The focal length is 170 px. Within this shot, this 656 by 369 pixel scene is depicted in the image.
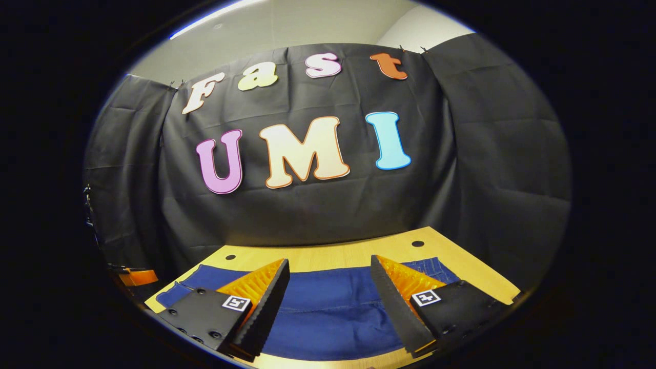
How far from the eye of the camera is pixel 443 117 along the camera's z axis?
2.293 feet

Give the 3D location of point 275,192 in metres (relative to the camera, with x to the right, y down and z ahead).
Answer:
(-0.218, 0.021, 0.669)

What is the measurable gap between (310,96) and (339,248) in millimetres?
772

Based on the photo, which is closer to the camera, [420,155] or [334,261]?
[334,261]

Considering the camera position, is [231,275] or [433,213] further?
[433,213]

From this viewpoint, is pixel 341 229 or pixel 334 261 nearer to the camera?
pixel 334 261

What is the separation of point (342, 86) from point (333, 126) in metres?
0.260

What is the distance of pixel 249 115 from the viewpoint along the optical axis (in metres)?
0.630

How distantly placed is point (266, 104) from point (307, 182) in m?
0.458

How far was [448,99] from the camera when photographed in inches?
26.25

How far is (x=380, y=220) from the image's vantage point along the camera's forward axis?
703mm

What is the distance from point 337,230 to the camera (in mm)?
702

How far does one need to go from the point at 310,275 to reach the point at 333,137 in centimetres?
60.0

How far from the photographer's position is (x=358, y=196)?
0.681 metres

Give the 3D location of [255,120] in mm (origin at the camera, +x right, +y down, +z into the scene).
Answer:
(-323, -347, 633)

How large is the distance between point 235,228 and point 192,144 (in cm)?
54.9

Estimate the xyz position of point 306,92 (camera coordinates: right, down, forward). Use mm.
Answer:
(-101, -504, 643)

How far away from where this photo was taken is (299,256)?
2.028 ft

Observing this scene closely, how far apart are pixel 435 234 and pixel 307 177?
64.2 centimetres

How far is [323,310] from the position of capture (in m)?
0.317

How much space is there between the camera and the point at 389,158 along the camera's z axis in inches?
26.57
